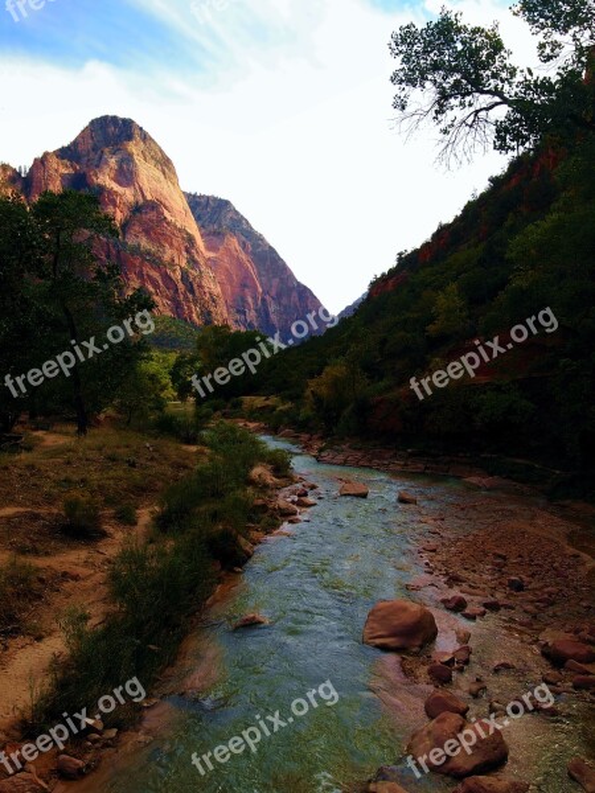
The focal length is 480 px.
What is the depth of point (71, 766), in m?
5.258
